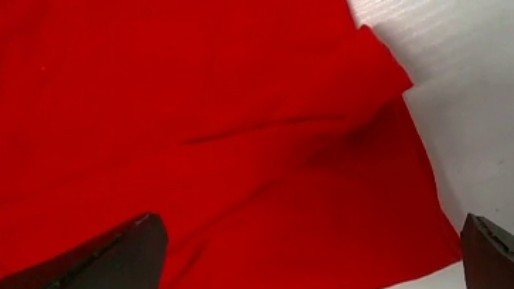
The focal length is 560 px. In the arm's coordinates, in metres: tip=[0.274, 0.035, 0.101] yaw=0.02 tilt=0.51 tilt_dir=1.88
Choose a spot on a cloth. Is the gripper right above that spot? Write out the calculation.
Cloth: at (123, 37)
Spot straight below the gripper: (356, 122)
Offset right in the image ≈ -0.099 m
Offset up in the image ≈ 0.032 m
Image right, in the arm's axes = (cos(yaw), sin(yaw)) = (cos(0.02), sin(0.02)) = (1.000, 0.020)
Image up, in the arm's axes = (-sin(yaw), cos(yaw)) = (-0.020, 1.000)
Move = offset right * image right + offset up * image up = -0.099 * (1.000, 0.020) + 0.032 * (-0.020, 1.000) = (-0.100, 0.030) m
Goal = tip + move = (0.274, 0.035) + (-0.100, 0.030) = (0.174, 0.065) m
Length of the move = sqrt((-0.100)^2 + 0.030^2) = 0.104 m
Lined up (within 0.02 m)? 0.104 >= 0.02, so no
